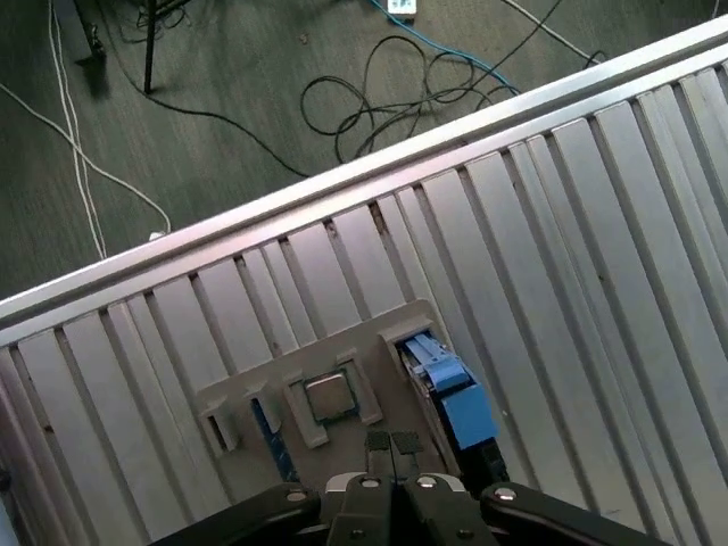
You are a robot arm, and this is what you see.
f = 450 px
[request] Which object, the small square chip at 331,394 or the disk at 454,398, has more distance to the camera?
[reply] That's the small square chip.
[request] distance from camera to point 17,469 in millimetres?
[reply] 369 mm or so.
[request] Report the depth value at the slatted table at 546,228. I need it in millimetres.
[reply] Somewhere near 380 mm.
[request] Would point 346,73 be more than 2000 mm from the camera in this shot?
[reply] No.
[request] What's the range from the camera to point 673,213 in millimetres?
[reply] Somewhere near 384 mm.
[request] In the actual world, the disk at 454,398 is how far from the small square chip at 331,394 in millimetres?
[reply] Looks like 157 mm.
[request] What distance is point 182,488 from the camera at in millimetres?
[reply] That's 373 mm.
